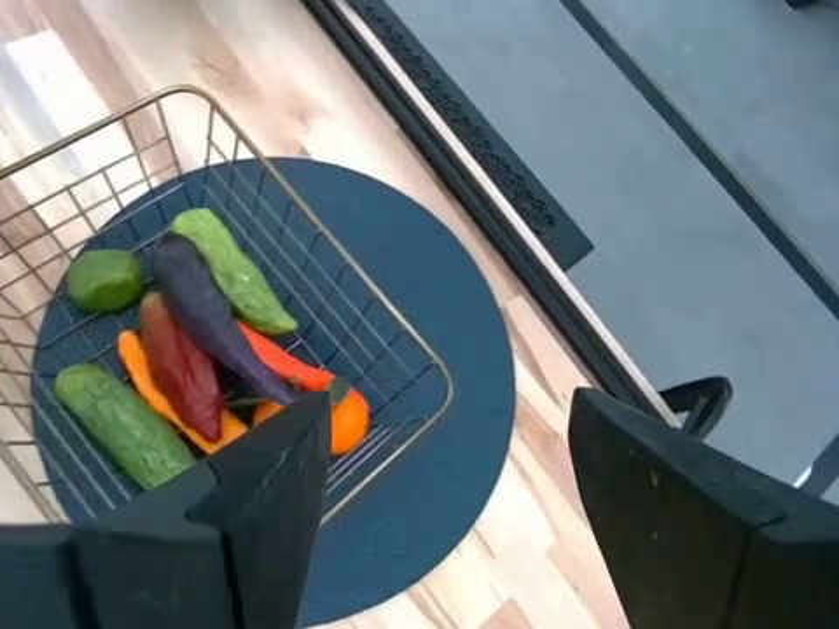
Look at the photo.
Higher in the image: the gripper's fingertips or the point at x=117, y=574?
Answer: the gripper's fingertips
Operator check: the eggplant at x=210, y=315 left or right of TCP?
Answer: left
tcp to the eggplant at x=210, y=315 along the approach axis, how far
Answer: 27.3 cm
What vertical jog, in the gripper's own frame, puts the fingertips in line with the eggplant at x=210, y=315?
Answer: down: 7.9 cm
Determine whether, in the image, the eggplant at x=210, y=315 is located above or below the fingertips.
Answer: above
